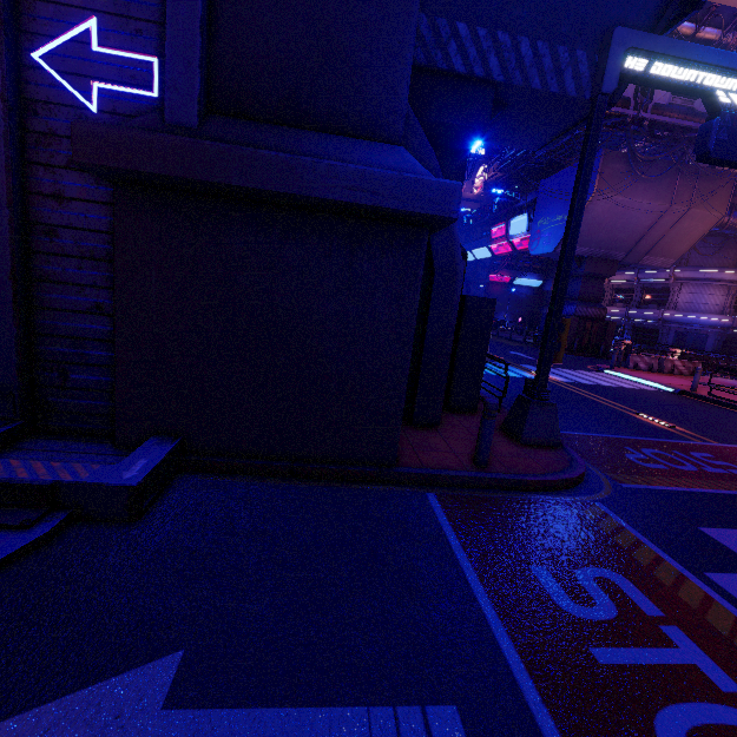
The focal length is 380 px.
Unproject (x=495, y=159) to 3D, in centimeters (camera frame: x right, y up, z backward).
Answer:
(1881, 3082, -5566)

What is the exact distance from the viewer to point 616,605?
3.65m

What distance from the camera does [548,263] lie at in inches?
2282

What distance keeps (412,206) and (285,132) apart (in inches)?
75.6

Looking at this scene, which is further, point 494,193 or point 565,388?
point 494,193

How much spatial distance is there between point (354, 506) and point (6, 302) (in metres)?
5.09

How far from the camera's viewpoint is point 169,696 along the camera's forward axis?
2.40 m

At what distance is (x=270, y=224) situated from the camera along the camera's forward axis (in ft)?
15.6

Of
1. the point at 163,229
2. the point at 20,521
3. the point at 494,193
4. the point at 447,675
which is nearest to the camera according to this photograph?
the point at 447,675

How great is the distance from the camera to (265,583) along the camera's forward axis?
3.39 meters

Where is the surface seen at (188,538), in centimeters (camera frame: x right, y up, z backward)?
(-184, -173, -384)

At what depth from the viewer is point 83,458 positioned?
4759 millimetres

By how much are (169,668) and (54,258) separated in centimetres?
498

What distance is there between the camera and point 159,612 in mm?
2973

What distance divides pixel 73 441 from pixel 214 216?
362 cm

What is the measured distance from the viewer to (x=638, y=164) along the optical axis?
2505 centimetres

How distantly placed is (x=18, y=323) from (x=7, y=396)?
100 centimetres

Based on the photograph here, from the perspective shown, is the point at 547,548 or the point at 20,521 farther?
the point at 547,548

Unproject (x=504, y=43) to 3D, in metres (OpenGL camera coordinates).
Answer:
(2.69, 6.45, -7.46)

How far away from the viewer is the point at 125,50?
452 centimetres

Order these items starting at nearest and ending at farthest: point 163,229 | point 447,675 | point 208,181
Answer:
point 447,675 < point 208,181 < point 163,229

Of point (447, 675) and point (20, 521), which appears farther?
point (20, 521)

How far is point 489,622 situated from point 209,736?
2.25 m
